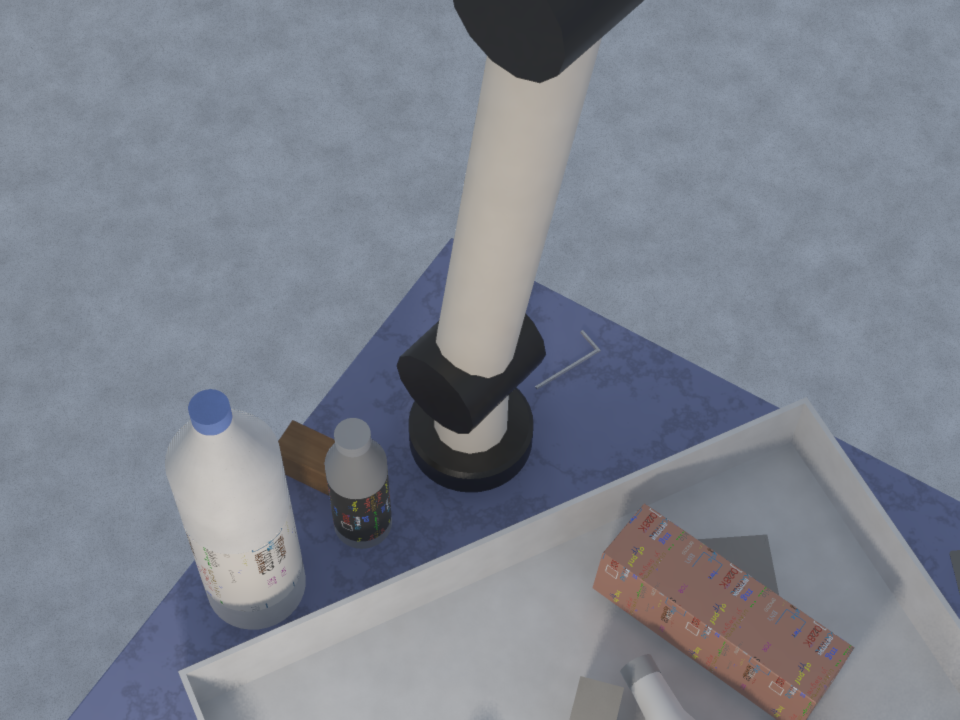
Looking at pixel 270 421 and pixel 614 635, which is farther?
pixel 270 421

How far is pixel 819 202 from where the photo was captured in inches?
98.69

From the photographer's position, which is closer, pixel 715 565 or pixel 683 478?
pixel 715 565

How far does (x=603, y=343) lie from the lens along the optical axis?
61.14 inches

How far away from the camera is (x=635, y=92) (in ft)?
8.61

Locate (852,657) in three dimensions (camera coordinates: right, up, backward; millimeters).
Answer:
(323, -258, -1380)

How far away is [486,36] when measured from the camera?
0.94 metres

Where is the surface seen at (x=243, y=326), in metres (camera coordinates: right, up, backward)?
(-0.353, 0.050, -2.374)

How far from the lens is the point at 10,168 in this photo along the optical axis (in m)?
2.53

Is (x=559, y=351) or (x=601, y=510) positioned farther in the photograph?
(x=559, y=351)

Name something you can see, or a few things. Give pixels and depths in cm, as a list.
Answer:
- bottle (236, 512): 120.2 cm

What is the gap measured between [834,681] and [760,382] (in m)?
1.00

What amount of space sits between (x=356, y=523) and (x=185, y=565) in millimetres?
842

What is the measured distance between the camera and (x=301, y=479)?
1.46m

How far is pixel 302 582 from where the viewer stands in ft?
4.58

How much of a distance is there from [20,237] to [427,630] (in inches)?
52.20

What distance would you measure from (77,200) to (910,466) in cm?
132.7

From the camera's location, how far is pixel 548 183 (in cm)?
108.0
